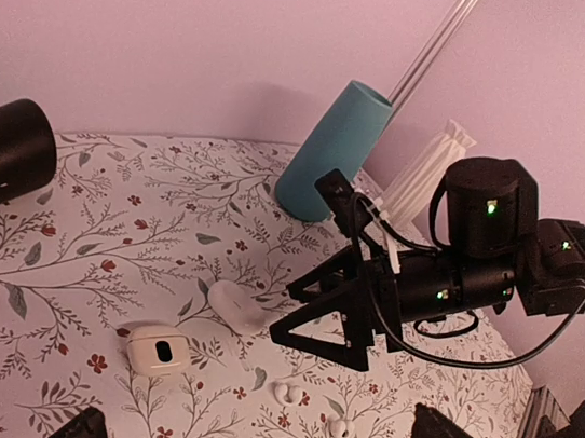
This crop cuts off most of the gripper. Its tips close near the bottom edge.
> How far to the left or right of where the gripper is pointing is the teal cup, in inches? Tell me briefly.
Just about 4.4 inches right.
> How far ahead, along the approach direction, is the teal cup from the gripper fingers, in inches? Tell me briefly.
Still 16.7 inches.
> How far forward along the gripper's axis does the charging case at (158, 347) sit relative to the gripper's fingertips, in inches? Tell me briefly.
Roughly 6.3 inches ahead of the tips.
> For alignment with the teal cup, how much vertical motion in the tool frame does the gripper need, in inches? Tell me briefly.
Shift 0.7 inches up to line up.
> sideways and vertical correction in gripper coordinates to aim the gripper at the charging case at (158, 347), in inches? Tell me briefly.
Move 3.3 inches left and 4.3 inches down.
